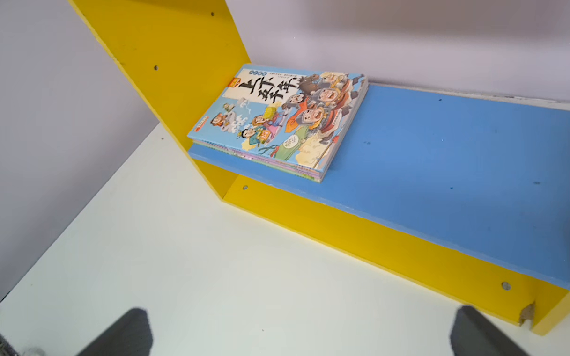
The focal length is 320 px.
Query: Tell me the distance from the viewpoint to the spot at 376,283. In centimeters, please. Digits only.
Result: 45.5
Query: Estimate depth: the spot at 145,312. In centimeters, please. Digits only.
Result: 10.3
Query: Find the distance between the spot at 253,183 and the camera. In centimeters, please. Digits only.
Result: 61.8
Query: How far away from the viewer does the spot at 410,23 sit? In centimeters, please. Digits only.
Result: 56.9
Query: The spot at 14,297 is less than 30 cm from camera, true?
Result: No
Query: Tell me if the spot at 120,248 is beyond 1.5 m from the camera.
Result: No
